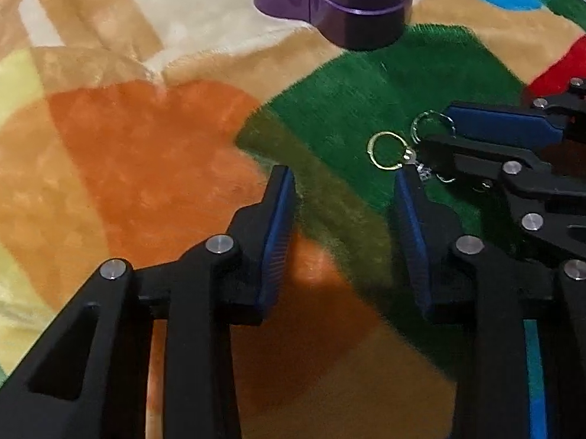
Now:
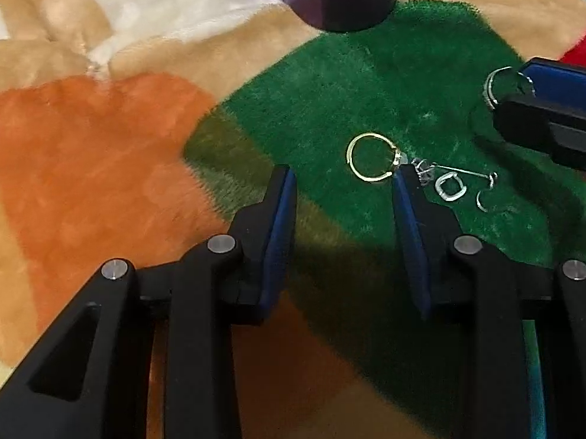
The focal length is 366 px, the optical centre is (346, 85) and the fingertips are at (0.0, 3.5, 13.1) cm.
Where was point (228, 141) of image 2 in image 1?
[273, 134]
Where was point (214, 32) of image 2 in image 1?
[256, 49]
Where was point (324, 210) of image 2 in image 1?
[352, 188]
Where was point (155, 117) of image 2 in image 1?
[210, 114]
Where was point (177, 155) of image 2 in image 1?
[231, 143]
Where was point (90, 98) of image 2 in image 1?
[152, 99]
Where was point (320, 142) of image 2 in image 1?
[347, 137]
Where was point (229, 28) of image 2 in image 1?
[268, 45]
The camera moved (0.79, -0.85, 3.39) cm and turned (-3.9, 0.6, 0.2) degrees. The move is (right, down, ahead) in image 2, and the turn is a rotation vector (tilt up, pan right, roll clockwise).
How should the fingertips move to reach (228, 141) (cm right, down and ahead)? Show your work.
Same point in image 1: (273, 134)
Lens distortion: small
Corrected for the turn = (273, 134) rotated by (3.9, -0.6, -0.2) degrees = (270, 109)
Shift in x = 270 − 228 = 42 px
Pixels from centre = 270 − 346 = -76 px
Depth = (focal length × move right − pixels from centre × move ahead) / shift = (366 × 0.79 − (-76) × 3.39) / 42 = (289.14 − (-257.64)) / 42 = 546.78 / 42 = 13.0 cm
Right of the camera ≈ -4.4 cm
Down from the camera ≈ 2.1 cm
Offset = (right, down, depth) − fingertips = (-4.4, 2.1, 13.0) − (0.0, 3.5, 13.1) = (-4.4, -1.4, -0.1) cm
Would closing now pinch that exact spot? maybe
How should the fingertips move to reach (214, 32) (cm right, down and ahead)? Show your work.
Same point in image 1: (256, 49)
Lens distortion: too large to triangulate
Estimated depth ≈ 15.0 cm
Right of the camera ≈ -5.7 cm
Down from the camera ≈ -2.3 cm
Offset = (right, down, depth) − fingertips = (-5.7, -2.3, 15.0) − (0.0, 3.5, 13.1) = (-5.7, -5.8, 1.9) cm
Would closing now pinch that exact spot? no
